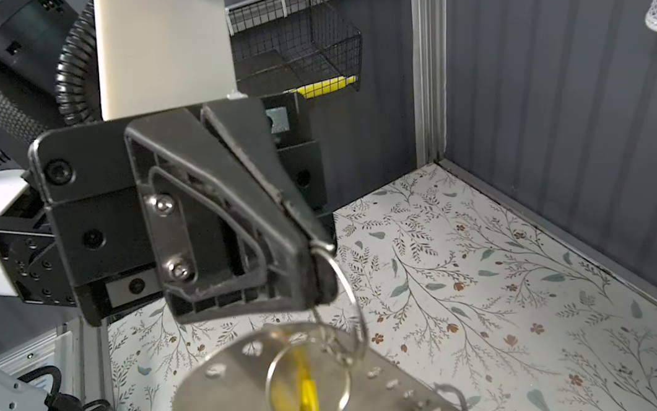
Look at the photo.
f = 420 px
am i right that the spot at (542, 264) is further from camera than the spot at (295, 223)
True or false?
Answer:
True
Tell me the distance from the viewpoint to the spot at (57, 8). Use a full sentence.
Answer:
From where the picture was taken, the spot at (57, 8) is about 18.4 centimeters away.
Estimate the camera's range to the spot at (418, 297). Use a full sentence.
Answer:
Measured from the camera, the spot at (418, 297) is 64.2 centimeters away.
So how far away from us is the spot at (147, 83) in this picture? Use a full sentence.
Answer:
Along the camera's viewing axis, the spot at (147, 83) is 14.6 centimeters out.
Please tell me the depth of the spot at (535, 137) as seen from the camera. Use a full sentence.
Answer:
The estimated depth of the spot at (535, 137) from the camera is 70.1 centimeters.
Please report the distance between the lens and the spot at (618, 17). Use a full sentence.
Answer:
The spot at (618, 17) is at a depth of 52.3 centimeters.
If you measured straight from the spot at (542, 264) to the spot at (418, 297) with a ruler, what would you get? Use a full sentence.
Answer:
From the spot at (542, 264) to the spot at (418, 297) it is 19.5 centimeters.
